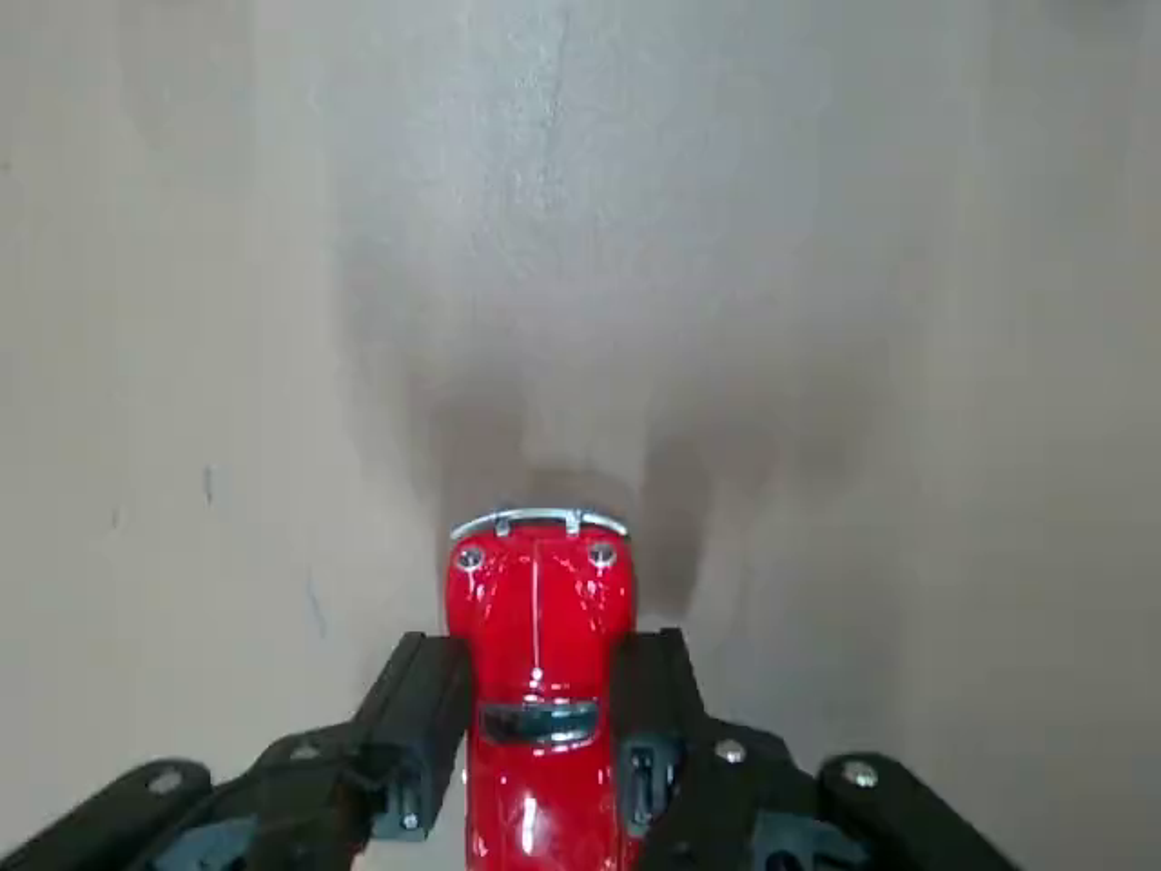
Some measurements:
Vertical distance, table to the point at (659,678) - 2 in
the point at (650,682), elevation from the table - 2 in
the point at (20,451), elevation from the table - 0 in
